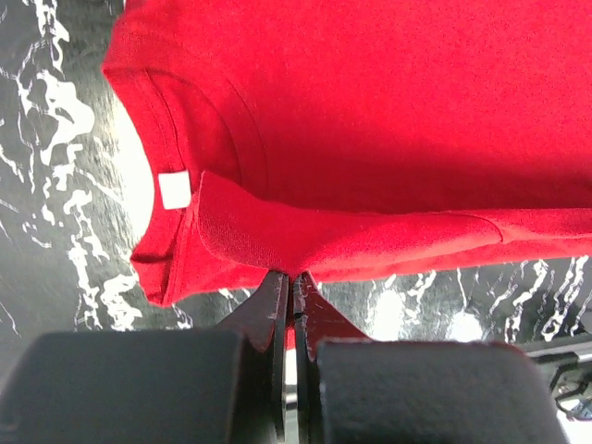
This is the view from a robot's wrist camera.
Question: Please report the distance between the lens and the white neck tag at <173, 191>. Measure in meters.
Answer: Roughly 0.260 meters.

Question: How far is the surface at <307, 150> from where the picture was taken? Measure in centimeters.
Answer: Somewhere near 27.2 centimeters.

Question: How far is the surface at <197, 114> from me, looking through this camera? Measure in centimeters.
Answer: It's about 24.0 centimeters away.

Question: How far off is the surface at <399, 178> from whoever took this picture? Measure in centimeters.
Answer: Approximately 29.7 centimeters.

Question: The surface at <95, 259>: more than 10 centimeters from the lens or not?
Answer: Yes

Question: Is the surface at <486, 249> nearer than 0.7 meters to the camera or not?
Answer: Yes

